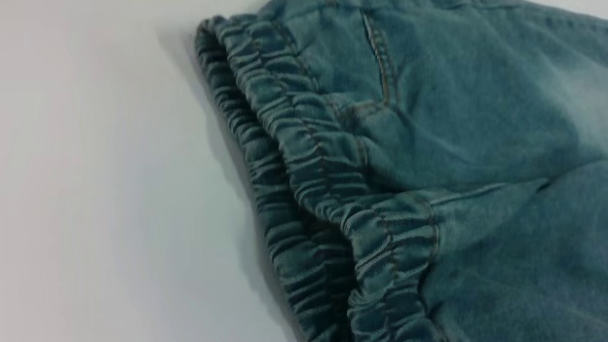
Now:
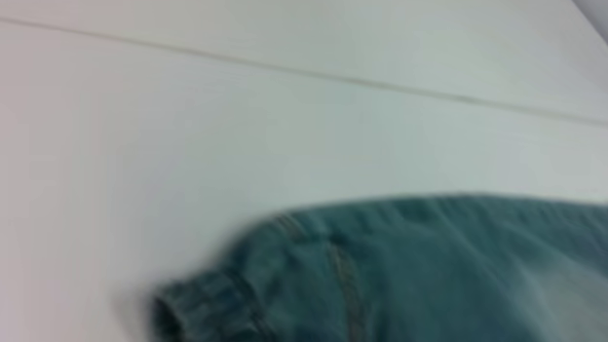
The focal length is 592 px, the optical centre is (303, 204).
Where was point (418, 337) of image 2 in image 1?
[448, 100]
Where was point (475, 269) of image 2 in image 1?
[503, 55]
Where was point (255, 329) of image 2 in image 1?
[296, 64]
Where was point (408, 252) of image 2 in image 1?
[437, 32]
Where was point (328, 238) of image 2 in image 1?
[360, 9]
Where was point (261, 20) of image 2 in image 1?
out of view
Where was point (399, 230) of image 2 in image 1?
[427, 13]
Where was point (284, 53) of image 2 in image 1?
out of view
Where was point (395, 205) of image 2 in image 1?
out of view
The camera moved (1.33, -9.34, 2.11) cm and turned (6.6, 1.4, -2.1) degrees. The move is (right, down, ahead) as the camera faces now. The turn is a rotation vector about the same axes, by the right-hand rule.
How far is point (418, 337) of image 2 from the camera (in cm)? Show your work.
In image 1: (448, 100)
Lens distortion: small
Without the rotation = (448, 100) rotated by (-6.6, -1.4, 2.1) degrees = (433, 175)
Disparity in y = 175 - 337 = -162 px
Pixels from centre = 175 - 204 = -29 px
Depth = (focal length × move down - pixels from centre × move ahead) / disparity = (592 × (-9.34) - (-29) × 2.11) / (-162) = (-5529.28 - (-61.19)) / (-162) = -5468.09 / (-162) = 33.8 cm
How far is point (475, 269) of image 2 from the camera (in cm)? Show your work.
In image 1: (503, 55)
Lens distortion: small
Without the rotation = (503, 55) rotated by (-6.6, -1.4, 2.1) degrees = (487, 134)
Disparity in y = 134 - 269 = -135 px
Pixels from centre = 134 - 204 = -70 px
Depth = (focal length × move down - pixels from centre × move ahead) / disparity = (592 × (-9.34) - (-70) × 2.11) / (-135) = (-5529.28 - (-147.7)) / (-135) = -5381.58 / (-135) = 39.9 cm
